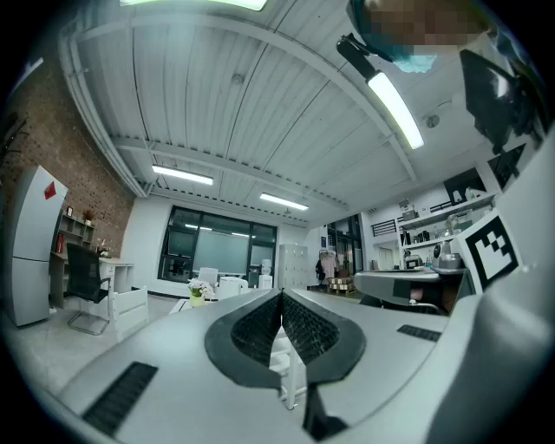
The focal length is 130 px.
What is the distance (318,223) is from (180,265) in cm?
471.6

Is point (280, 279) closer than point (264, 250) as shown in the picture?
Yes

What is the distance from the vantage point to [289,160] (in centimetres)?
218.8

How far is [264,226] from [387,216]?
7310mm

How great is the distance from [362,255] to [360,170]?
642.1cm

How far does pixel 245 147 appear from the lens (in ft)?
6.326

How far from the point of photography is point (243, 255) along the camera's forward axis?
13.438 feet

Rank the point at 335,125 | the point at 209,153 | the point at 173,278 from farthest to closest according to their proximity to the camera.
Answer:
the point at 173,278, the point at 209,153, the point at 335,125

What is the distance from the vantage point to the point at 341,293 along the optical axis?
3630 mm

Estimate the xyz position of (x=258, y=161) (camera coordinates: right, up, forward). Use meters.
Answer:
(-0.382, 1.132, 2.240)

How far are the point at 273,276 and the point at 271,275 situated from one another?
0.228 feet

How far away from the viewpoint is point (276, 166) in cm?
235.4

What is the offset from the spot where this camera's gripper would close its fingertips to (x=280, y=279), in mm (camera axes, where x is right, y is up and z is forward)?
(18, -1730, 3808)

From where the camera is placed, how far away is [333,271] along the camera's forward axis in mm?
4694

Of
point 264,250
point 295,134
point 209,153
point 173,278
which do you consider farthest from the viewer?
point 264,250

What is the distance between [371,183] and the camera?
2.551 meters

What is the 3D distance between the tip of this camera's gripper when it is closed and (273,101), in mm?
1882

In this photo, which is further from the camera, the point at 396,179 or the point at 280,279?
the point at 280,279

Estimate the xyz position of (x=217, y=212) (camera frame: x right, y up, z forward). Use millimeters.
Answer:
(-2005, 336, 3935)

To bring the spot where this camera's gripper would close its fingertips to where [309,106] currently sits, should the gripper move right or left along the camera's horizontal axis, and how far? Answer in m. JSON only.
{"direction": "right", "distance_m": 0.350}

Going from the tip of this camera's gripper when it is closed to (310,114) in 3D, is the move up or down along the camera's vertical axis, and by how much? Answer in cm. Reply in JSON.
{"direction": "up", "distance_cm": 144.6}

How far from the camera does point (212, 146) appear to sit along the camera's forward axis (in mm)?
1875

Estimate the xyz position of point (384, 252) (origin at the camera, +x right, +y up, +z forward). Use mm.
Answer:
(7134, -2010, 7356)

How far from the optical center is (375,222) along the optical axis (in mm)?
7411

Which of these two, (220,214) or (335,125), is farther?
(220,214)

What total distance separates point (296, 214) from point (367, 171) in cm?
276.6

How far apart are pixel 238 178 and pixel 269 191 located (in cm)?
82.1
